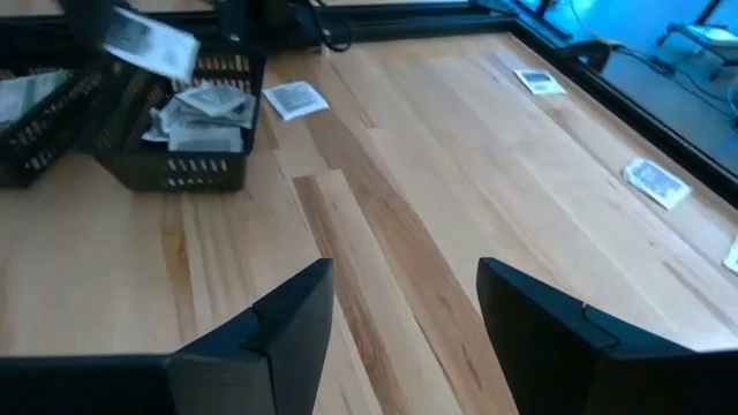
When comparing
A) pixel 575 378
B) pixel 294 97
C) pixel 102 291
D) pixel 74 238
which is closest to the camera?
pixel 575 378

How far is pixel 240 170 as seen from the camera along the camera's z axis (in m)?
0.275

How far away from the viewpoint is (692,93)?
2.523 m

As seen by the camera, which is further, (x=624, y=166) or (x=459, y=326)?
(x=624, y=166)

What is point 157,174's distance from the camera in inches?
10.68

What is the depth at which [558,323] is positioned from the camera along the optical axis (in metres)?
0.067

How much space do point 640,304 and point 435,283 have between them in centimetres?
16.0

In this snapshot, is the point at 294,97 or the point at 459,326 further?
the point at 294,97

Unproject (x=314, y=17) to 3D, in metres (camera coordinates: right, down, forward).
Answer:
(-0.078, -0.233, 0.457)

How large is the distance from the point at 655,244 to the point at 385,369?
0.268 m

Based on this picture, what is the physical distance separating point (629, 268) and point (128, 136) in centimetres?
41.9

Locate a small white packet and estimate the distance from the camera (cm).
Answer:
[150,44], 23.1 cm

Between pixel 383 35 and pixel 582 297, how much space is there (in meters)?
0.406

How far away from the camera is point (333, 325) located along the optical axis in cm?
24.2

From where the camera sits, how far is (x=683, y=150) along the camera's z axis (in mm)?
406

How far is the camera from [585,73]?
1.619 ft

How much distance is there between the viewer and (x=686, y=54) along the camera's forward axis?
2.881 meters

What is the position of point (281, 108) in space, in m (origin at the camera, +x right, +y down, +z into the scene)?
(-0.098, -0.101, 0.381)
